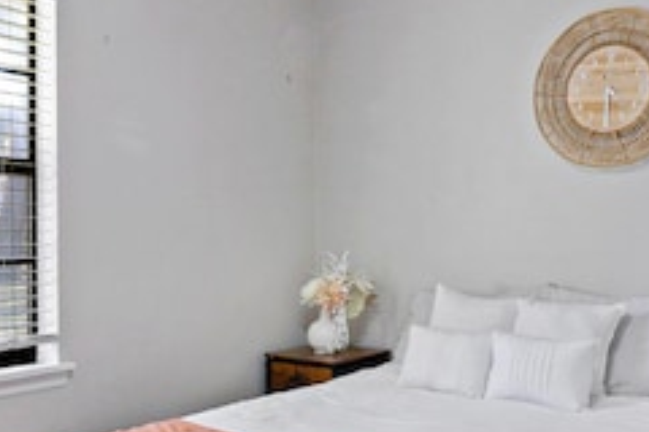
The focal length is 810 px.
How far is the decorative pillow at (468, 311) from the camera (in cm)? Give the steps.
Edge pixels: (431, 304), (514, 319)
Real size ≈ 35.5 cm
Size in the image = √((514 - 431)² + (319 - 304)²) = 84 px
Depth = focal length · real size / size in the image = 810 · 35.5 / 84 = 342.3 cm
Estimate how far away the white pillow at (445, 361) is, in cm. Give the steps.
Edge pixels: (401, 354), (489, 368)
Real size ≈ 34.7 cm
Size in the image = √((489 - 401)² + (368 - 354)²) = 89 px
Depth = focal length · real size / size in the image = 810 · 34.7 / 89 = 315.8 cm
